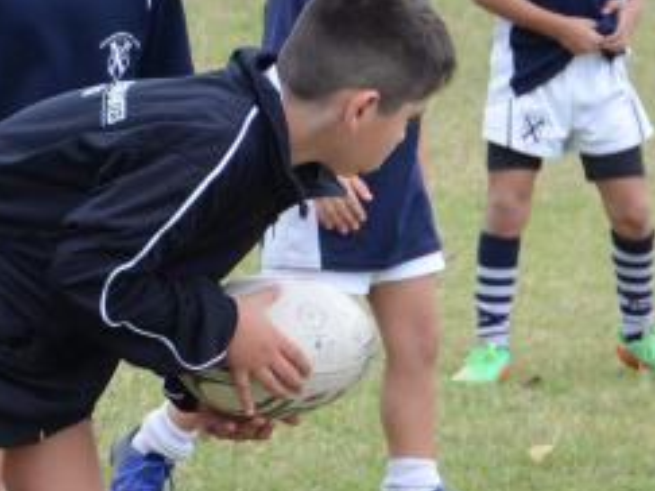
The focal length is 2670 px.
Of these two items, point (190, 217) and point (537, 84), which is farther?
point (537, 84)

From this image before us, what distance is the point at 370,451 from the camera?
6686 mm

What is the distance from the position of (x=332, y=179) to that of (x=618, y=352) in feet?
12.2

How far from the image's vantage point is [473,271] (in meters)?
9.02

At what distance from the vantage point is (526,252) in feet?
30.5

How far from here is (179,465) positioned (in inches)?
255

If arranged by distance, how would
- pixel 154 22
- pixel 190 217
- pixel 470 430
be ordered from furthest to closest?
pixel 470 430
pixel 154 22
pixel 190 217

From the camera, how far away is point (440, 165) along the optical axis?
10.8 meters

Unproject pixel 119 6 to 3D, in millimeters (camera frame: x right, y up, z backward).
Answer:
(-413, 475, -5291)

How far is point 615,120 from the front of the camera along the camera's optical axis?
746 centimetres

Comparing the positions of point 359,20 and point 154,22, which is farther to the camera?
point 154,22

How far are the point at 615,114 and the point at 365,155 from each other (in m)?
3.53

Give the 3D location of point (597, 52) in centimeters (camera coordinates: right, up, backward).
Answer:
(74, 53, -741)

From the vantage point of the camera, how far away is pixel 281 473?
254 inches

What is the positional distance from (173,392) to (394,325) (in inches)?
67.3

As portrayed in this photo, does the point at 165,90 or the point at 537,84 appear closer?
the point at 165,90

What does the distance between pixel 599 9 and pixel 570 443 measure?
131cm

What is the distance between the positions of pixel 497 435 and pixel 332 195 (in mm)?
2427

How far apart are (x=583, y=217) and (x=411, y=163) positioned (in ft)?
13.2

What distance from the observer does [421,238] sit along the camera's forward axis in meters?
5.98

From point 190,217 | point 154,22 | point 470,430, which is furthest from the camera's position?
point 470,430

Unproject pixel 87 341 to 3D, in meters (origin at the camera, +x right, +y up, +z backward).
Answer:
(-0.38, -0.15, -4.16)

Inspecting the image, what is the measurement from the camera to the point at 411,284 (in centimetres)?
600
